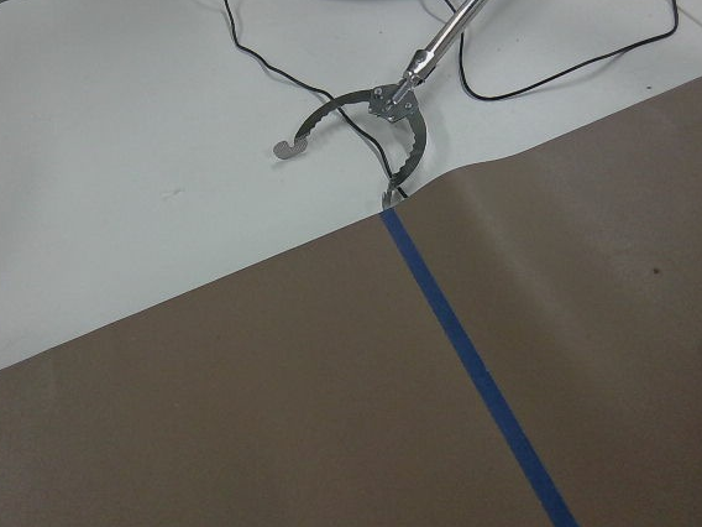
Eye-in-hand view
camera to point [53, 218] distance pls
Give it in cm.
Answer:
57.3 cm
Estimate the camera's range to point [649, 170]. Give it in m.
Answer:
0.368 m
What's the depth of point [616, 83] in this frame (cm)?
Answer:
55.9 cm
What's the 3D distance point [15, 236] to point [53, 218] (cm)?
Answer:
4.0 cm
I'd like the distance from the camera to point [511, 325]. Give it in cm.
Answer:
32.6 cm
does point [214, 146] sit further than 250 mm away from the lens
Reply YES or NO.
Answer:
YES
